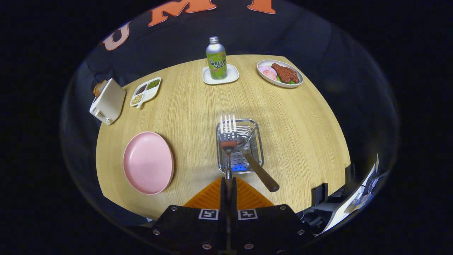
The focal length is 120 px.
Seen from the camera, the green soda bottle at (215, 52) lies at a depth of 272mm.
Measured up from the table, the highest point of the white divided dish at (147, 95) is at 25mm.
